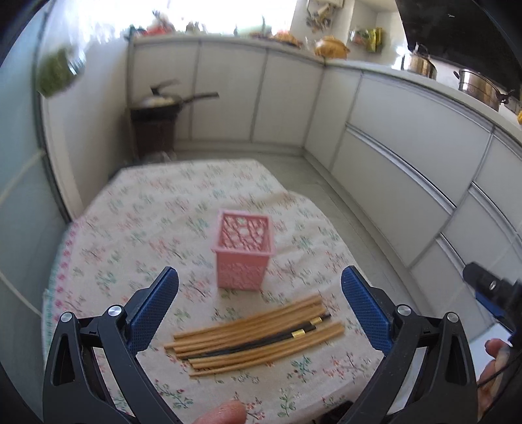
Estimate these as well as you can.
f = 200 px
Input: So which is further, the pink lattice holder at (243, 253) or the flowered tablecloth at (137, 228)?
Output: The flowered tablecloth is the more distant one.
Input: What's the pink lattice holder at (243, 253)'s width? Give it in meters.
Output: I'd estimate 0.072 meters.
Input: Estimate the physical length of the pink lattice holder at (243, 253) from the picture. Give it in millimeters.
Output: I'd guess 119 millimeters.
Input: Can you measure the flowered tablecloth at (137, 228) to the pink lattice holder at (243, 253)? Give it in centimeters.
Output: Roughly 24.2 centimeters.
